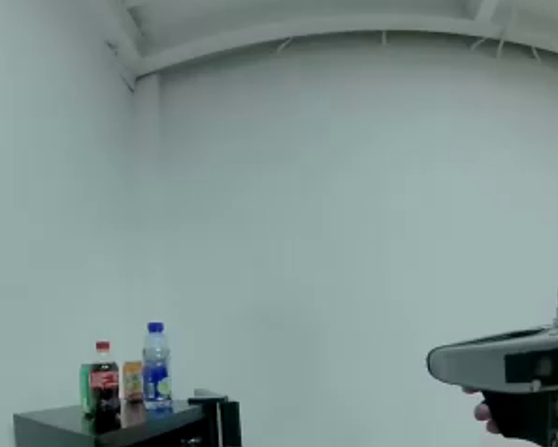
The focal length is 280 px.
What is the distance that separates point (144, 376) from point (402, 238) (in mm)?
1100

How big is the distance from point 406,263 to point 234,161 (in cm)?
87.1

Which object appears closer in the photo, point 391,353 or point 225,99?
point 391,353

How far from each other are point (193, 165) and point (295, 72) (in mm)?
764

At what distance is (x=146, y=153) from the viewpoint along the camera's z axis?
134.2 cm

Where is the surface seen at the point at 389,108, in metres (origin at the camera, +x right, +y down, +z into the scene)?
(0.557, -0.586, 1.459)

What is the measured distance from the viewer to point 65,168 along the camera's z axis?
0.840 metres

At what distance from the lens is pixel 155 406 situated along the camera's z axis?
1.666 feet

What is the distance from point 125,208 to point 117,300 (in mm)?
442

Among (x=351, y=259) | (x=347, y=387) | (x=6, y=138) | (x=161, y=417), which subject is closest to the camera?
(x=161, y=417)

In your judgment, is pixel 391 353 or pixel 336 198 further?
pixel 336 198

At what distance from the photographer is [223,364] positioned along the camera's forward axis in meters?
1.001

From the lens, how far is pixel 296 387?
97.4 cm

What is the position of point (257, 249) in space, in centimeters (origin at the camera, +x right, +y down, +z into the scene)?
(-8.8, 10.8, 118.7)

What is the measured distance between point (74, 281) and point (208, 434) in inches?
25.61

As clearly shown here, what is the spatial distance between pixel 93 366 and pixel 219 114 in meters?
1.349

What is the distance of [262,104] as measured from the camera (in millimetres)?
1484

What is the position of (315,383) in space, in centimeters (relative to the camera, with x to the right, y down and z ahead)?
(16.3, 59.7, 98.1)

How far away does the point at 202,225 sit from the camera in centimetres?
123.1

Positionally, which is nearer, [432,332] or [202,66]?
[432,332]

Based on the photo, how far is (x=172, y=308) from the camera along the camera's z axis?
108.3 centimetres

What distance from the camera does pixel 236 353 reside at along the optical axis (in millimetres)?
1020

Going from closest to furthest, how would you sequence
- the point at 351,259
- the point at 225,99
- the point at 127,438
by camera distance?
the point at 127,438
the point at 351,259
the point at 225,99
